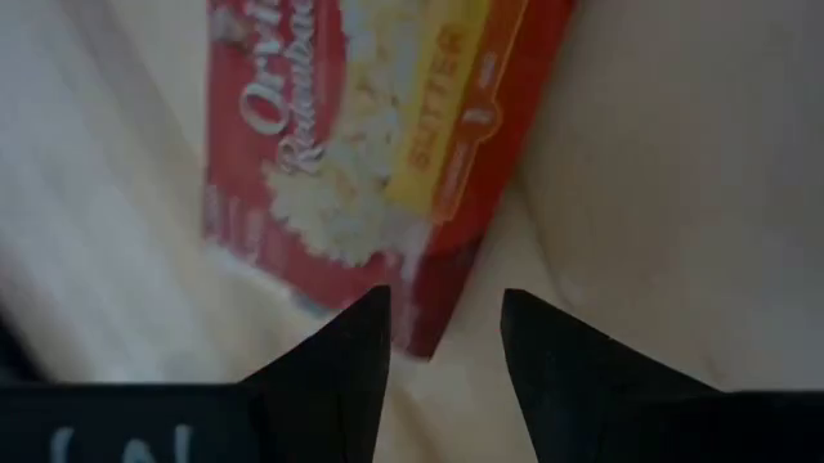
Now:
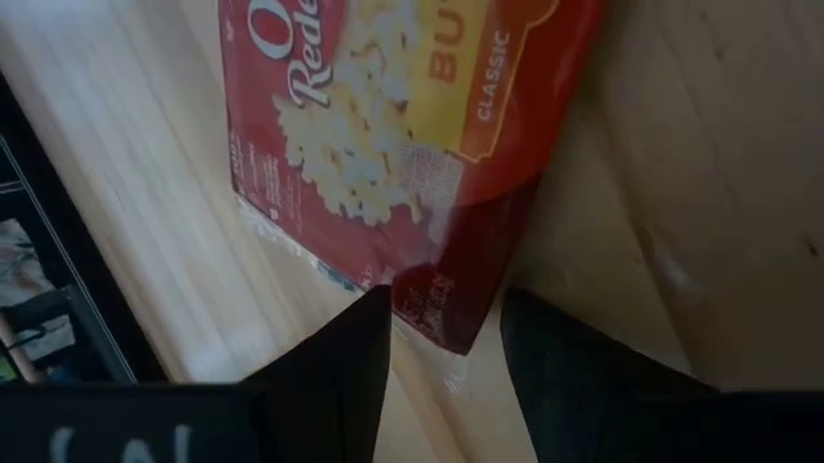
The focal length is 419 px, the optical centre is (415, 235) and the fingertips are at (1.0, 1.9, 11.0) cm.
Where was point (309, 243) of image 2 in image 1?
[286, 281]
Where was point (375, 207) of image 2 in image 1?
[356, 253]
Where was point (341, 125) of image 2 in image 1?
[330, 191]
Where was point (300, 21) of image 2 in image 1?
[293, 110]
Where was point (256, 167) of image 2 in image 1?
[236, 218]
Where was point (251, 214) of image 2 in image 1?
[222, 255]
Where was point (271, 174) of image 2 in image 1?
[252, 224]
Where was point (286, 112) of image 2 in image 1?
[275, 177]
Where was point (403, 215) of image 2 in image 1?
[379, 260]
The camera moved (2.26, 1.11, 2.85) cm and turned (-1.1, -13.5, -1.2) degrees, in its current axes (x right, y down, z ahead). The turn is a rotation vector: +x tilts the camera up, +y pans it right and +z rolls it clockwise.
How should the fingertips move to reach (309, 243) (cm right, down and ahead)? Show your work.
Same point in image 1: (286, 281)
Lens distortion: small
Corrected for the turn = (286, 281) rotated by (1.1, 13.5, 1.2) degrees = (388, 269)
Shift in x = 388 - 309 = 79 px
Pixels from centre = 388 - 415 = -27 px
Depth = (focal length · move right - pixels from centre · move ahead) / shift = (419 · 2.26 - (-27) · 2.85) / 79 = (946.94 - (-76.95)) / 79 = 1023.89 / 79 = 13.0 cm
Right of the camera = (x - centre x) · depth / focal length = (309 - 415) · 13.0 / 419 = -3.3 cm
Down from the camera = (y - centre y) · depth / focal length = (243 - 235) · 13.0 / 419 = 0.2 cm
From the fingertips = (right, down, depth) - fingertips = (-3.3, 0.2, 13.0) - (1.0, 1.9, 11.0) = (-4.3, -1.7, 2.0) cm
Between the fingers? no
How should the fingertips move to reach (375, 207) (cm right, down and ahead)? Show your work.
Same point in image 1: (356, 253)
Lens distortion: small
Corrected for the turn = (356, 253) rotated by (1.1, 13.5, 1.2) degrees = (455, 245)
Shift in x = 455 - 375 = 80 px
Pixels from centre = 455 - 415 = 40 px
Depth = (focal length · move right - pixels from centre · move ahead) / shift = (419 · 2.26 - 40 · 2.85) / 80 = (946.94 - 114) / 80 = 832.94 / 80 = 10.4 cm
Right of the camera = (x - centre x) · depth / focal length = (375 - 415) · 10.4 / 419 = -1.0 cm
Down from the camera = (y - centre y) · depth / focal length = (207 - 235) · 10.4 / 419 = -0.7 cm
From the fingertips = (right, down, depth) - fingertips = (-1.0, -0.7, 10.4) - (1.0, 1.9, 11.0) = (-2.0, -2.6, -0.6) cm
Between the fingers? no
